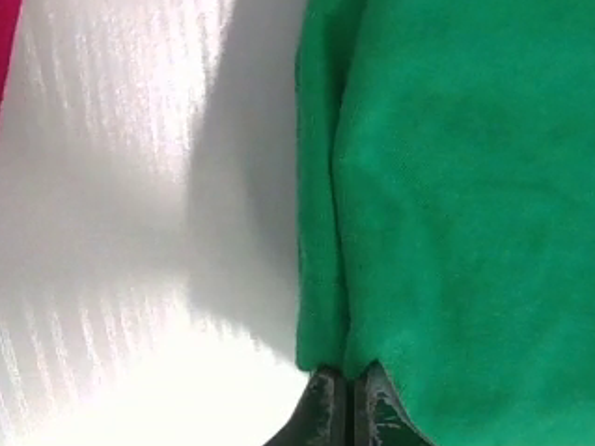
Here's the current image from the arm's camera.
**Question:** Say whether pixel 467,381 sits closer to the lens than pixel 191,30 does.
**Answer:** no

**Question:** Of pixel 403,420 and pixel 495,23, which lies nearer to the camera? Tell me briefly.
**Answer:** Pixel 403,420.

**Question:** From the camera, how far is pixel 150,84? I need it in cm. Tell me briefly.
**Answer:** Looks like 14.2 centimeters.

**Question:** What is the distance between the camera and pixel 131,364? I need it in cm. Tell me briefly.
**Answer:** About 16.2 centimeters.

**Question:** From the camera, how far is pixel 387,4? I need it in cm. Tell me briefly.
**Answer:** Depth: 15.0 centimeters.

